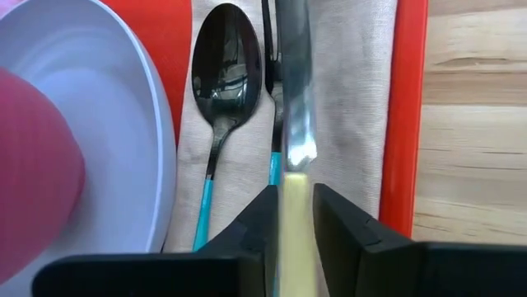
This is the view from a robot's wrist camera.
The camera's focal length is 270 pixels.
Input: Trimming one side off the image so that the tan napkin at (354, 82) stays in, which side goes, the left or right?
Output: left
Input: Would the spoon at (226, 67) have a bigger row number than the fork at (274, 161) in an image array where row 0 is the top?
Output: no
